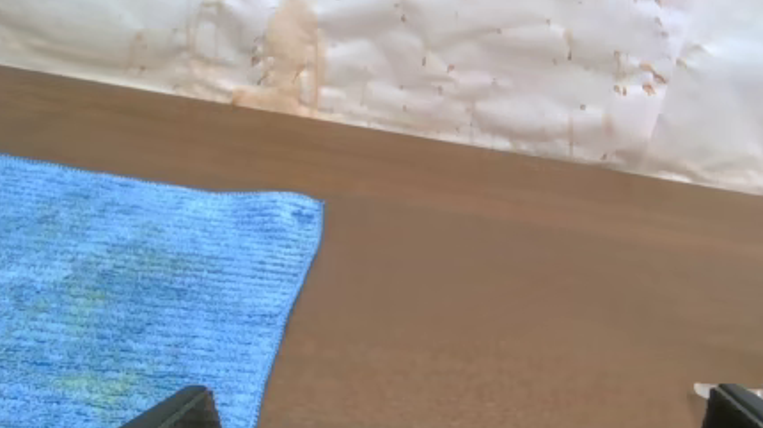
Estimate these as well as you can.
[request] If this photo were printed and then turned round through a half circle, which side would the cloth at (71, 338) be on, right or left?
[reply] right
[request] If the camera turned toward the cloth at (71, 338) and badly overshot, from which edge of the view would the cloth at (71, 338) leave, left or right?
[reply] right
